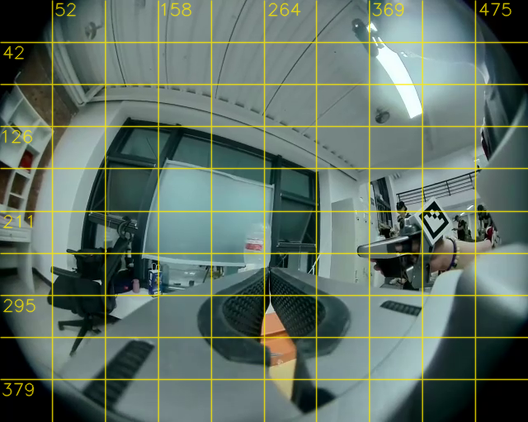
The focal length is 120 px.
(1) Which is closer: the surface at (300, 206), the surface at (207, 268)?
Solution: the surface at (207, 268)
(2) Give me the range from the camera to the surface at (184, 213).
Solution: 1.39m
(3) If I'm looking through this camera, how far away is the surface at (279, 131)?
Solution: 1.75m
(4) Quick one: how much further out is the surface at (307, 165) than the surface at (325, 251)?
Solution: 0.33m
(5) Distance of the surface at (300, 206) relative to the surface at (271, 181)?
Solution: 0.68m
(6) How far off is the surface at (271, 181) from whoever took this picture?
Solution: 2.08m
